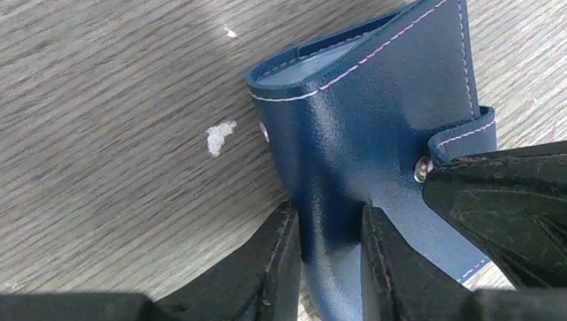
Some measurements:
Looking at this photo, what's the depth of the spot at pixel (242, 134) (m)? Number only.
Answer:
0.14
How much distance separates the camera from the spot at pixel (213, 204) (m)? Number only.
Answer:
0.14
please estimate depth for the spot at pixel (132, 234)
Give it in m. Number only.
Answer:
0.13
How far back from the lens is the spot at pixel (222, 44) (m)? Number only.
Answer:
0.13
